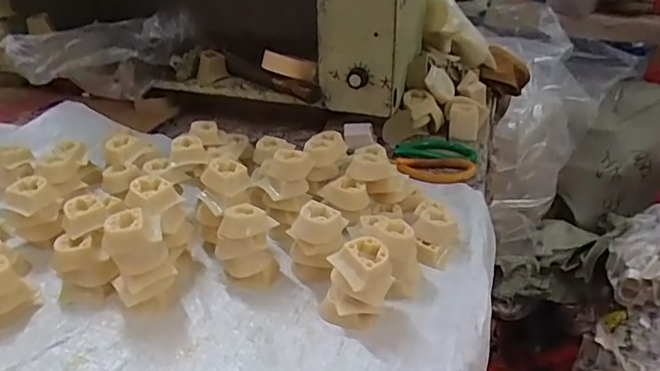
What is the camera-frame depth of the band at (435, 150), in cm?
68.4
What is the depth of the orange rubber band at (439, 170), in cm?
64.1
